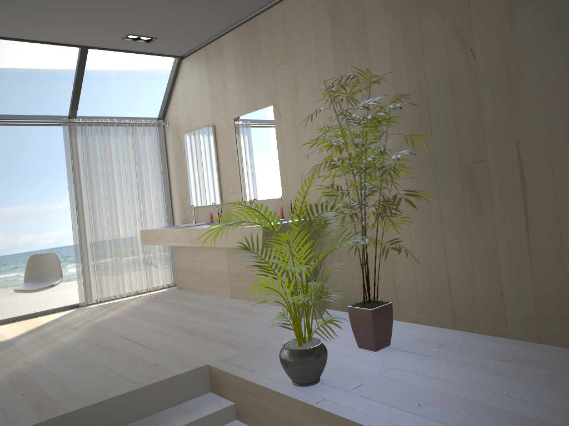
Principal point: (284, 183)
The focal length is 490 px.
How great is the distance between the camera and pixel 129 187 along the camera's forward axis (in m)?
5.85

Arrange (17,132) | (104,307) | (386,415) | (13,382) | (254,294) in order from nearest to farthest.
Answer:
(386,415) → (13,382) → (254,294) → (104,307) → (17,132)

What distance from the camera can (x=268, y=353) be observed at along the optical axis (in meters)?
3.17

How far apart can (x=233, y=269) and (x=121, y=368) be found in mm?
1931

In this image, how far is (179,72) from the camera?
587 centimetres

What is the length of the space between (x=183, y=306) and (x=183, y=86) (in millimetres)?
2556

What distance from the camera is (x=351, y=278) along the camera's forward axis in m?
3.94

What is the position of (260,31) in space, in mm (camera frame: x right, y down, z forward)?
(-228, -1430, 4631)

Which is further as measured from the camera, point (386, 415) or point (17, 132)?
point (17, 132)

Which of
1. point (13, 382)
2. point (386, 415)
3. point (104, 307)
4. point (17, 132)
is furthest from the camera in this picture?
point (17, 132)

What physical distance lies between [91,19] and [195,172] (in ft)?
6.51

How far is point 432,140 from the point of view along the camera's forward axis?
3283mm

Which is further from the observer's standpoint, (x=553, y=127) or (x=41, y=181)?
(x=41, y=181)

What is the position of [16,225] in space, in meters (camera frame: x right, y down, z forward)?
(-7.70, 1.21, 14.13)

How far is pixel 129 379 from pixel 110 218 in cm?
302

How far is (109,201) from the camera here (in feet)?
18.6

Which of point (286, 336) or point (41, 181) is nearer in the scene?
point (286, 336)

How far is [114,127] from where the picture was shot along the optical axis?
5.76 metres

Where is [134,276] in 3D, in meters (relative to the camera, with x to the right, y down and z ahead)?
(-1.76, 1.09, 5.76)

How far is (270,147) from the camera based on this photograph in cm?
464

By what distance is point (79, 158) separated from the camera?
5527 millimetres

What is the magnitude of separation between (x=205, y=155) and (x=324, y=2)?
2267 millimetres

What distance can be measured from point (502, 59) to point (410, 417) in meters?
2.04
